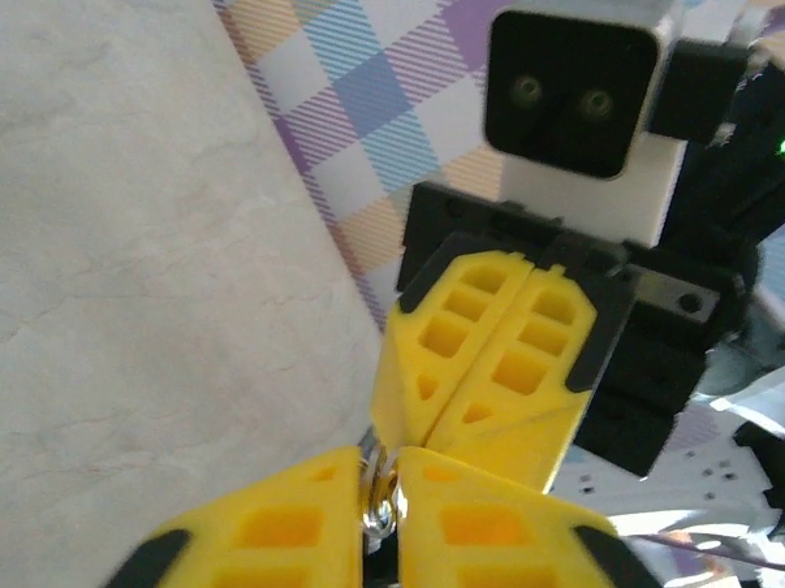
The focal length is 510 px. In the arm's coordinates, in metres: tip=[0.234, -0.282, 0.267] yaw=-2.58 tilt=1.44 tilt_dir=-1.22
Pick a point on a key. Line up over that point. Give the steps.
Key: pixel (380, 494)
Where the gripper would land: left of the image
Gap right in the image ≈ 0.002 m
Gap up in the image ≈ -0.002 m
Image right, in the arm's axes = (cos(yaw), sin(yaw)) = (cos(-2.58), sin(-2.58)) = (-0.846, -0.533)
Image up, in the arm's axes = (-sin(yaw), cos(yaw)) = (0.533, -0.846)
Move = gap right × image right + gap up × image up = 0.002 × (-0.846, -0.533) + (-0.002) × (0.533, -0.846) = (-0.003, 0.001) m
New position = tip + move = (0.234, -0.282) + (-0.003, 0.001) = (0.231, -0.281) m
Length of the move = √((-0.003)² + 0.001²) = 0.003 m
Lined up already (within 0.02 m)? 0.003 < 0.02, so yes
